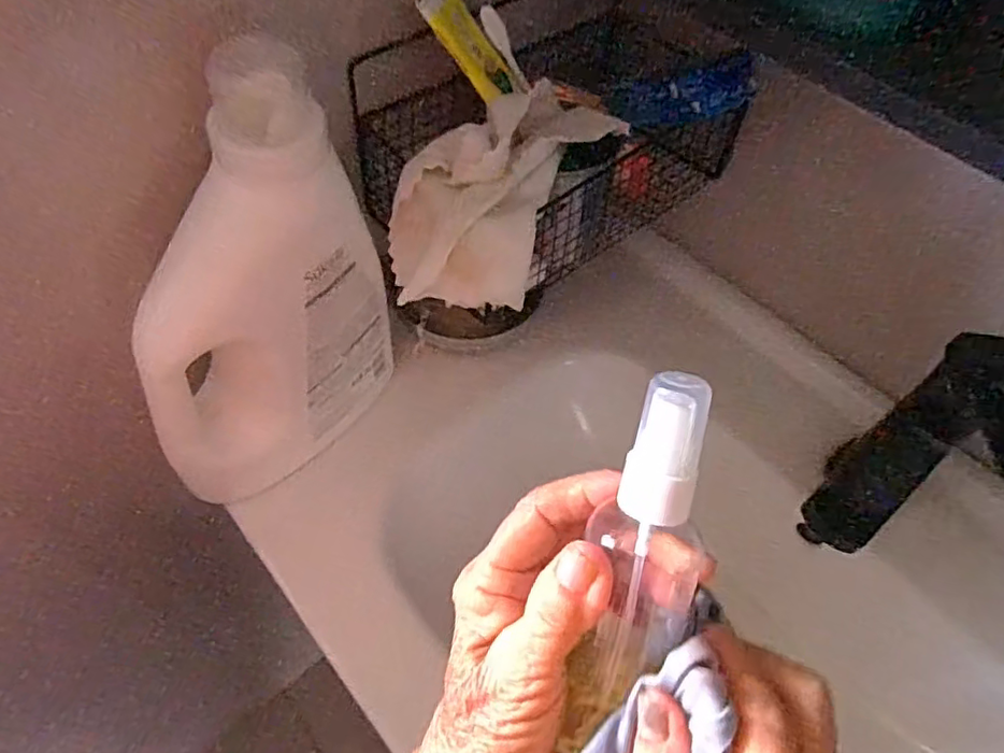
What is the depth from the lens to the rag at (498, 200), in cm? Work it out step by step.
Opposite edges: (547, 79), (414, 302)
Real size across the view ≈ 17.0 cm
Size in the image = √((547 - 414)² + (302 - 79)²) = 260 px
Focal length ≈ 650 px
Depth = focal length × real size / size in the image = 650 × 17.0 / 260 = 42.5 cm
